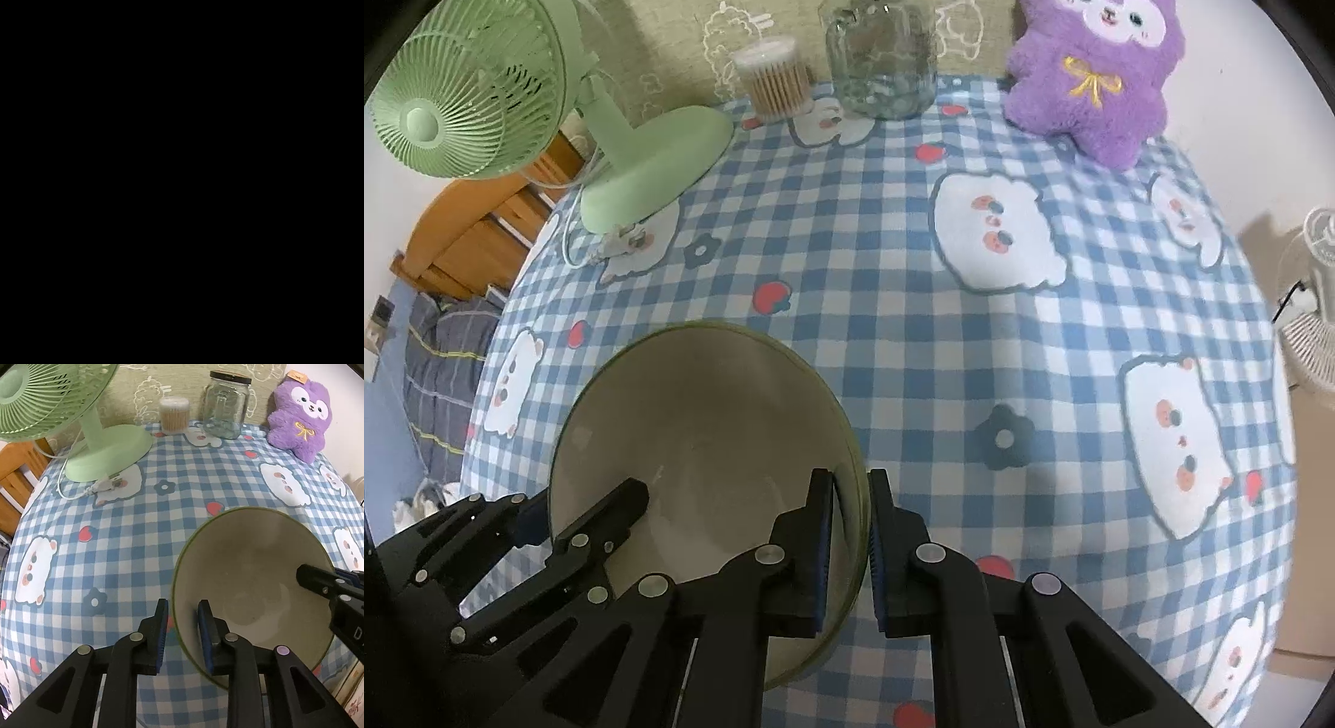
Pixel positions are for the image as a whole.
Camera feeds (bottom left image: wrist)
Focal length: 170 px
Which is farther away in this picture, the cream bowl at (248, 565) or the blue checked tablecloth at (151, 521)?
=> blue checked tablecloth
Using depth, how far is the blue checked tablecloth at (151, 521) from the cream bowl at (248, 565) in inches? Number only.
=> 4.6
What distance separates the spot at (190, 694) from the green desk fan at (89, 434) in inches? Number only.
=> 14.7
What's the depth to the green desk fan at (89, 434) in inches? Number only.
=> 8.3
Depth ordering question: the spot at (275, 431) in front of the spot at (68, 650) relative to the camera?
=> no
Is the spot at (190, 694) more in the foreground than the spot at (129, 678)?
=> no
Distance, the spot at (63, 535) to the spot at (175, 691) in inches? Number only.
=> 8.8
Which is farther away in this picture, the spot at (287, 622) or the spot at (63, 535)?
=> spot at (63, 535)
